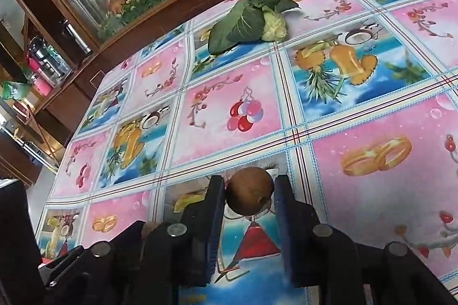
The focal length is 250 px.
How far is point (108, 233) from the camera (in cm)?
23.1
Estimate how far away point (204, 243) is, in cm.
7.1
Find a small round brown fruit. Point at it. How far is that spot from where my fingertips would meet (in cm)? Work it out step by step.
Where the fingertips would meet: pixel (249, 189), depth ≈ 12.9 cm
Small round brown fruit: pixel (249, 190), depth ≈ 11.9 cm
Ahead = object depth − fingertip depth = 11.9 − 12.9 = -1.0 cm
Right of the fingertips ≈ 0.0 cm
Down from the fingertips ≈ -0.2 cm
Straight-line distance = √(ahead² + right² + down²) = √((-1.0)² + 0.0² + (-0.2)²) = 1.0 cm
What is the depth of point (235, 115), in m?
0.259
